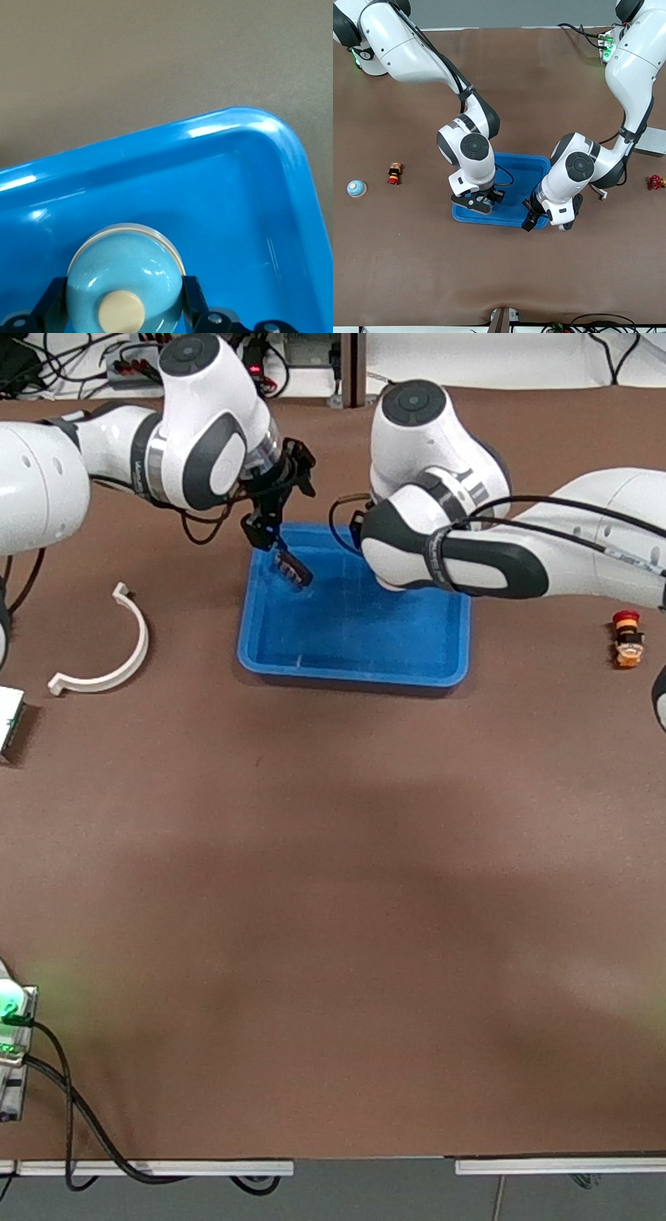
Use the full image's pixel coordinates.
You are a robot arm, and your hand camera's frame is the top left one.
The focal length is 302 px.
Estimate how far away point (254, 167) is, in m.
0.189
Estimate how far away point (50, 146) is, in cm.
20.3
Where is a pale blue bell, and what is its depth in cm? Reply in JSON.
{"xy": [121, 301], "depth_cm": 12.3}
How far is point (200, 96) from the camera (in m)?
0.198
